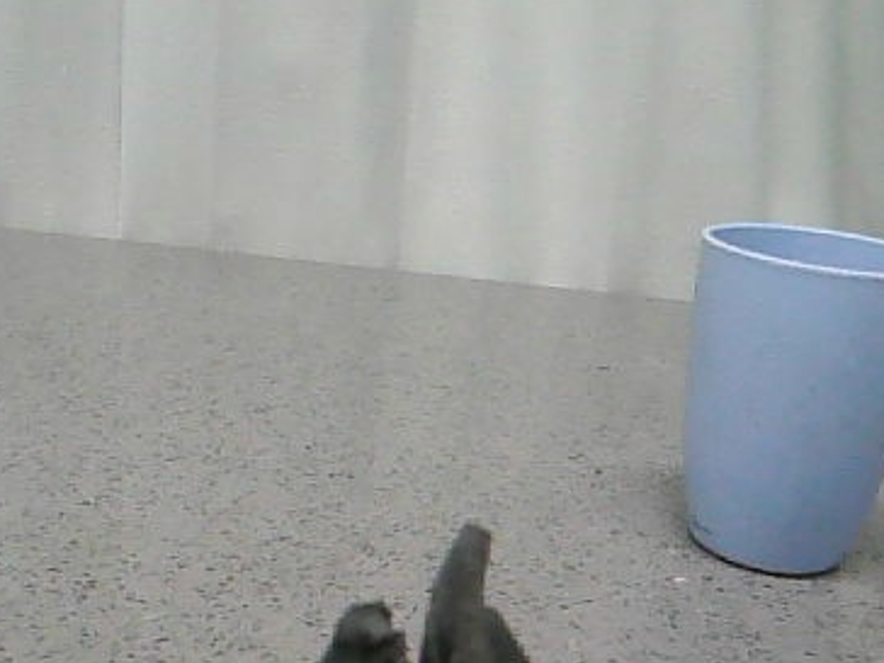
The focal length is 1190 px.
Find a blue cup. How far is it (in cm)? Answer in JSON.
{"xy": [809, 394], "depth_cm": 36.5}
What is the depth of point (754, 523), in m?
0.392
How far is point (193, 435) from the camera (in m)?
0.469
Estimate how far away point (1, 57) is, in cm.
74.6
